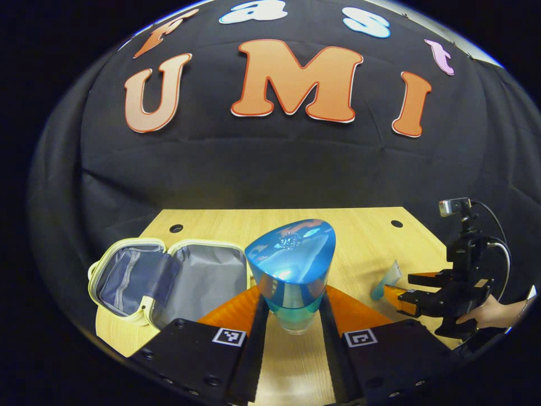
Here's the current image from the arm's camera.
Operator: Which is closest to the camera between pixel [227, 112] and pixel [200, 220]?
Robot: Pixel [227, 112].
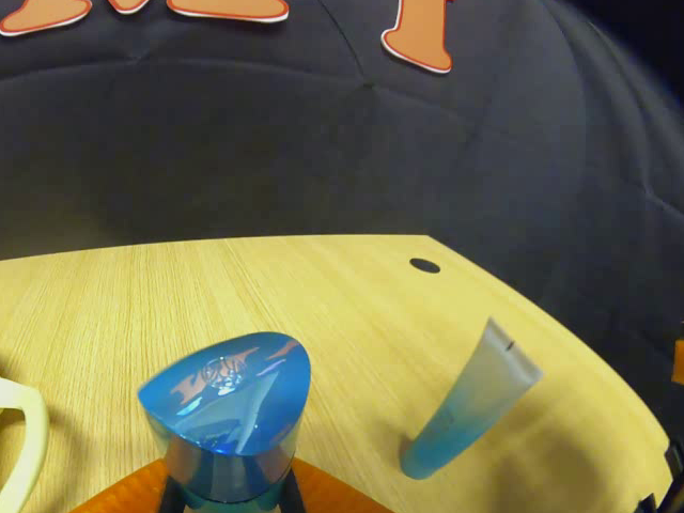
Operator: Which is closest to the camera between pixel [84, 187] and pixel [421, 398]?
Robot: Pixel [421, 398].
